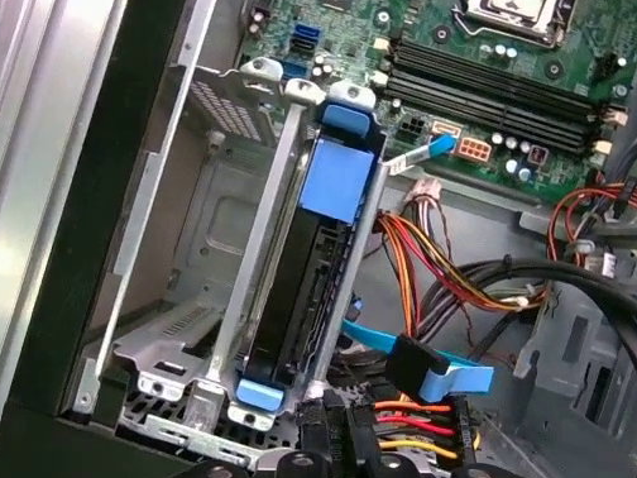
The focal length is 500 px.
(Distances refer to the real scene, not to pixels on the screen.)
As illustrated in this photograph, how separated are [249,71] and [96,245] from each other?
0.273ft

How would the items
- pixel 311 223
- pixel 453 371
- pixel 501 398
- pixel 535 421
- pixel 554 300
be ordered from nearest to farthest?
pixel 453 371
pixel 311 223
pixel 554 300
pixel 535 421
pixel 501 398

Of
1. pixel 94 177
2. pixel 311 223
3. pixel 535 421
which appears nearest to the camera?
pixel 94 177

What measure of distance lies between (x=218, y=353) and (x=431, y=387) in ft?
0.289

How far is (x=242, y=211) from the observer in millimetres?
341

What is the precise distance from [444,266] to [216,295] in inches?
6.10

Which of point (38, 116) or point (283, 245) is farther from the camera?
point (38, 116)

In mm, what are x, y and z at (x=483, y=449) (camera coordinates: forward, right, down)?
(285, 93, 118)

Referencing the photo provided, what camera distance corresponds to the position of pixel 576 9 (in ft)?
1.083

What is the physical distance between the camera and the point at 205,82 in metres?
0.201

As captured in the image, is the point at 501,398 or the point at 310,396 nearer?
the point at 310,396

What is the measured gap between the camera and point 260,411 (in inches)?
7.33

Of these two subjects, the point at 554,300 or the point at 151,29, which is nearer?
the point at 151,29

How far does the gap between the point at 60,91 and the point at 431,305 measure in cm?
29.0

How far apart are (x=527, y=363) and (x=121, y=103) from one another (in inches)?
9.99

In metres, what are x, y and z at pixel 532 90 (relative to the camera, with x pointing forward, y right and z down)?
(0.325, 0.137, -0.095)

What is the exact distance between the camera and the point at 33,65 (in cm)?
34.2

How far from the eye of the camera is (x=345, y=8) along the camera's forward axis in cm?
32.7

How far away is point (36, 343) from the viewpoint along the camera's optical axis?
0.168 meters

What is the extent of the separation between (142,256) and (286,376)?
0.358 ft

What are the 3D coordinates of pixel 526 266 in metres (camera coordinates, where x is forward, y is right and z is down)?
(0.284, 0.116, 0.015)

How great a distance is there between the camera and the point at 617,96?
0.330 metres

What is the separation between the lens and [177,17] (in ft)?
0.551
